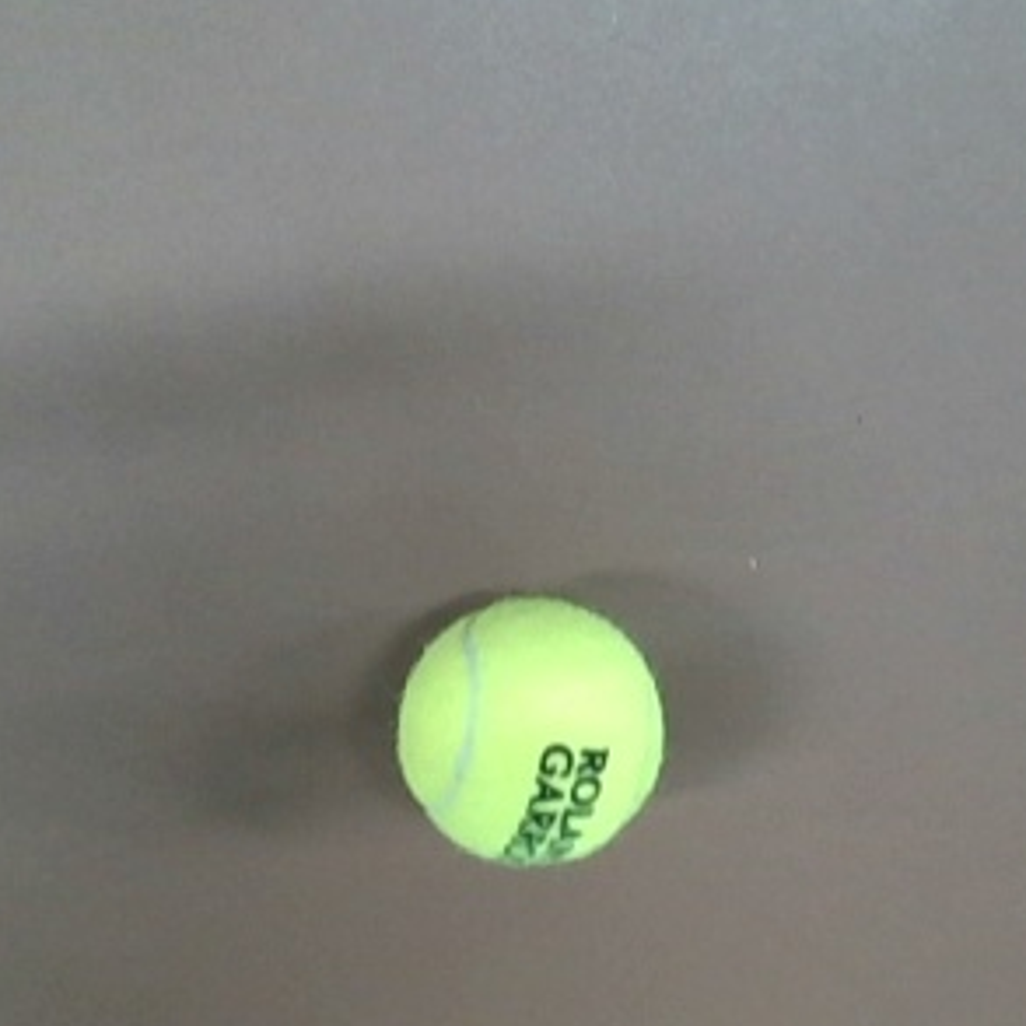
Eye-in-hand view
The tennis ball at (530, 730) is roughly 6.5 cm across.
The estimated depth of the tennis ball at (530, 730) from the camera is 32.2 cm.
